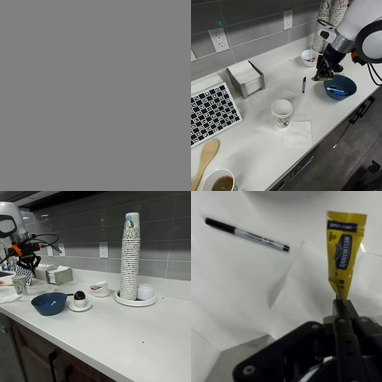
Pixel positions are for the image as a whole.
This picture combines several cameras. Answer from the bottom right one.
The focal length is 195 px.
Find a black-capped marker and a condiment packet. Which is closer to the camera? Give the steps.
Black-capped marker: at (247, 234), depth ≈ 32.1 cm
Condiment packet: at (345, 249), depth ≈ 14.7 cm
Comparison: 14.7 < 32.1
Closer to the camera: condiment packet
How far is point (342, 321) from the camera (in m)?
0.126
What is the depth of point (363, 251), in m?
0.309
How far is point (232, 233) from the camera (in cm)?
32.4
